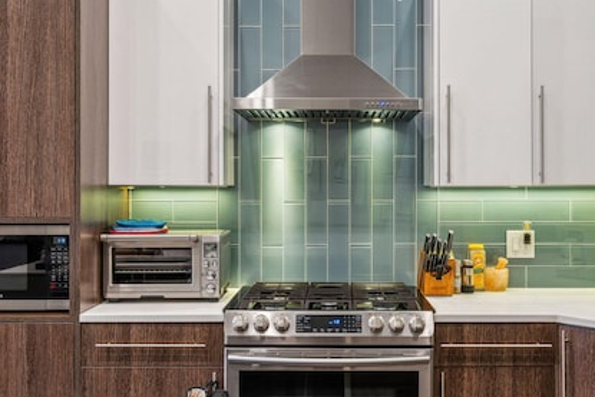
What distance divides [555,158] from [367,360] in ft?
3.83

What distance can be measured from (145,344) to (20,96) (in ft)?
3.45

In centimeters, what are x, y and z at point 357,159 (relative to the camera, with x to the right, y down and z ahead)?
(29, -19, 317)

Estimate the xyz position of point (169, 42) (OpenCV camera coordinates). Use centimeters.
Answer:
(-54, -66, 285)

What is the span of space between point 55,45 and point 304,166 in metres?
1.21

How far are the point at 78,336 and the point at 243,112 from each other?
1115 millimetres

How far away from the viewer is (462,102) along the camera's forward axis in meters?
2.78

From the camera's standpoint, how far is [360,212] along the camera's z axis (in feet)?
10.4

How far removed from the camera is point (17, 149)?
2572 millimetres

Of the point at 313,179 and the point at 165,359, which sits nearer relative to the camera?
the point at 165,359

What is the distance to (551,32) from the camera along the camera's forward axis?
2.75 meters

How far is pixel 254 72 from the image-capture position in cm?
318

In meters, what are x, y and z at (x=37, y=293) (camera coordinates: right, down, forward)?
(-1.01, 0.37, 2.64)

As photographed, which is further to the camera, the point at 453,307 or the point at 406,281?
the point at 406,281

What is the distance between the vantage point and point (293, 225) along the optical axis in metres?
3.18

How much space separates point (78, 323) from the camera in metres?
2.56

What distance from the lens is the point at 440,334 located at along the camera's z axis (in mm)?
2513

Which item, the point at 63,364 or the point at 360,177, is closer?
the point at 63,364

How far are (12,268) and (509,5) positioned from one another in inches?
90.0

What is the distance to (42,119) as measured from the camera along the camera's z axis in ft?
8.43

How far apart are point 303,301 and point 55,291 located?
968 mm
